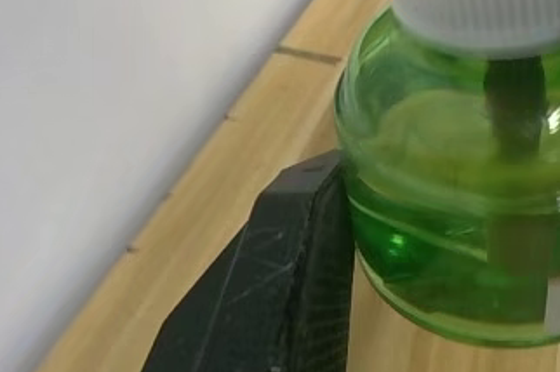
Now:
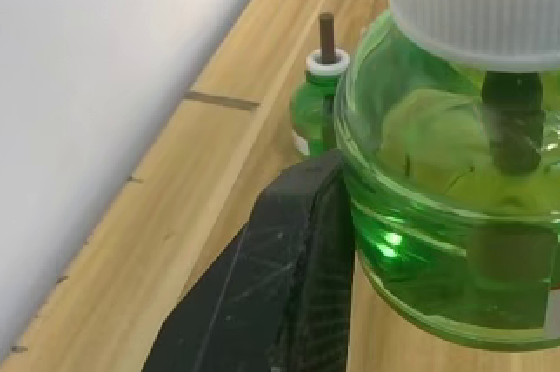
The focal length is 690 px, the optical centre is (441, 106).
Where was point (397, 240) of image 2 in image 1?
on the gripper
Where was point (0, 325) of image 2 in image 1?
[116, 231]
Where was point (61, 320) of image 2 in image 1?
[166, 230]
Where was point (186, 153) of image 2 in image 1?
[275, 99]
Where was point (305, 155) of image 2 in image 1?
hidden
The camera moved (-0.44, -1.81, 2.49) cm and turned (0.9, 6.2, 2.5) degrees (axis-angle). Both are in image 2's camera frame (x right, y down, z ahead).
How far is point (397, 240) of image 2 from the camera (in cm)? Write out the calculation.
In image 1: it moves with the camera, so can't triangulate
Depth by eye ≈ 8.1 cm
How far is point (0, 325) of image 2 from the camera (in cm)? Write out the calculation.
In image 1: (116, 231)
Lens distortion: too large to triangulate
Depth by eye ≈ 26.7 cm
